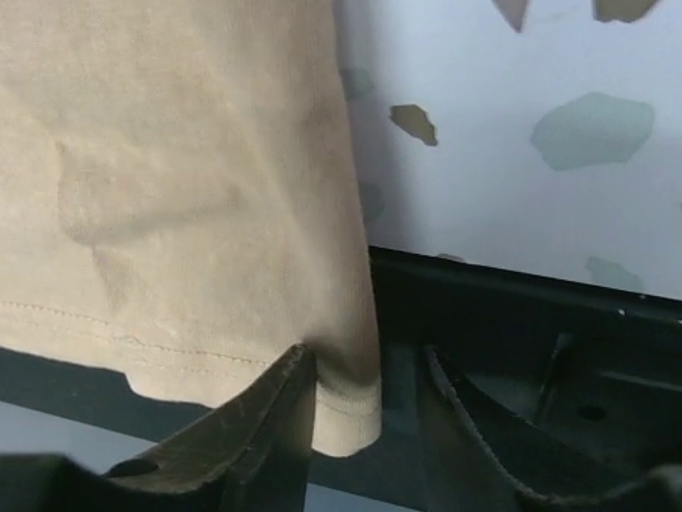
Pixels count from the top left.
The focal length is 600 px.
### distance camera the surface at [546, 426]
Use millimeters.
140 millimeters

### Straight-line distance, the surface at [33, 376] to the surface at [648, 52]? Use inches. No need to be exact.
9 inches

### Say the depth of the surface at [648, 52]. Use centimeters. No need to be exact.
9 centimeters

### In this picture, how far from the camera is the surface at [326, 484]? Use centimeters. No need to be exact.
21 centimeters

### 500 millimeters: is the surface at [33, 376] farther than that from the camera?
no

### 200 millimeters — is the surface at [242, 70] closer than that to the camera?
yes

